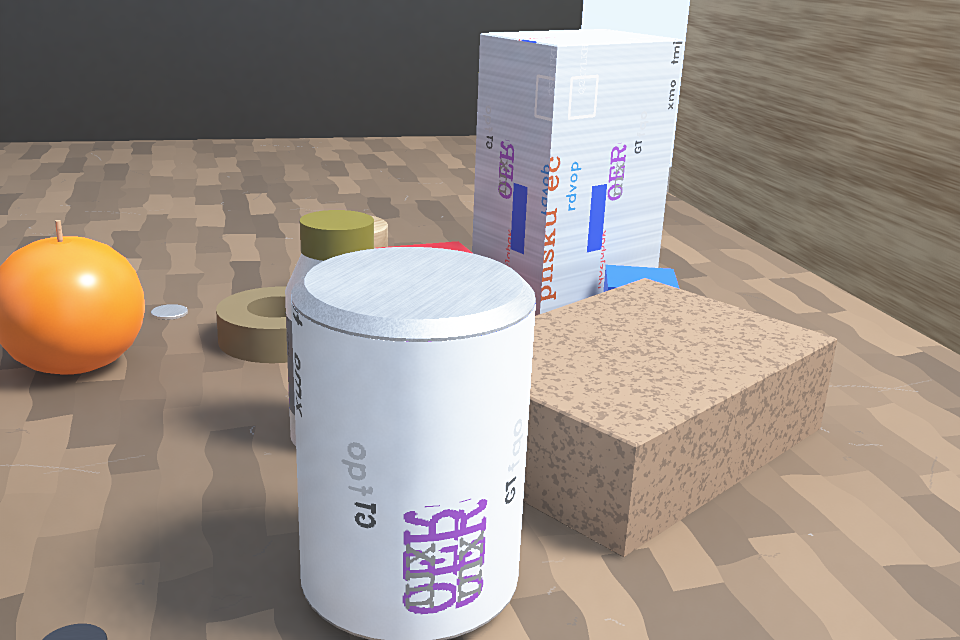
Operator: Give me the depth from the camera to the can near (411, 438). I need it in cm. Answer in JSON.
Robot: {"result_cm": 27.4}
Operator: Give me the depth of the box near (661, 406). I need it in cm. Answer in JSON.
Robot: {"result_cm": 36.4}
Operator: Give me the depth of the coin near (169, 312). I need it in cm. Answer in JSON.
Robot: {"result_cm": 55.3}
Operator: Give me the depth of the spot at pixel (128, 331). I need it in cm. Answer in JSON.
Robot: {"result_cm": 46.8}
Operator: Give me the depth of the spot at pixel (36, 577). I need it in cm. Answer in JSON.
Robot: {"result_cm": 32.9}
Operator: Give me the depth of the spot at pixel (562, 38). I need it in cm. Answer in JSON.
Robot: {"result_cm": 51.4}
